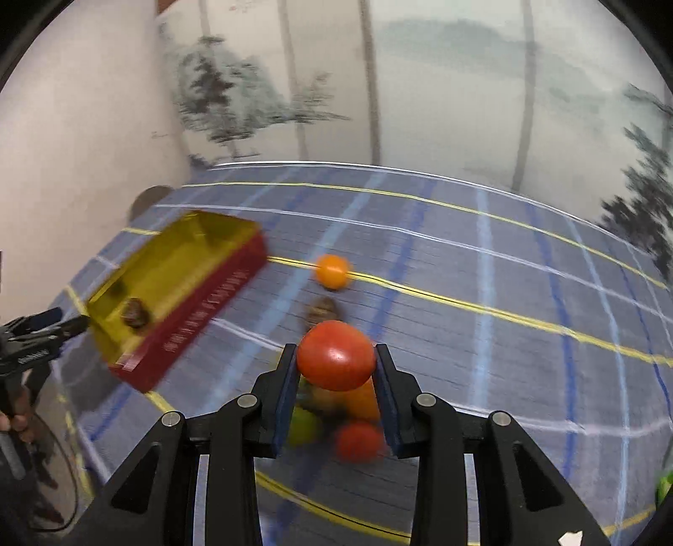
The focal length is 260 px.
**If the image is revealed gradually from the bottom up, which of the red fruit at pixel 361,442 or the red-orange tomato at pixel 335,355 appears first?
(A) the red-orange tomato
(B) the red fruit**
B

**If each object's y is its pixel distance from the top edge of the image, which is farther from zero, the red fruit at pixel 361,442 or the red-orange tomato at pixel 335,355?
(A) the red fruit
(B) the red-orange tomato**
A

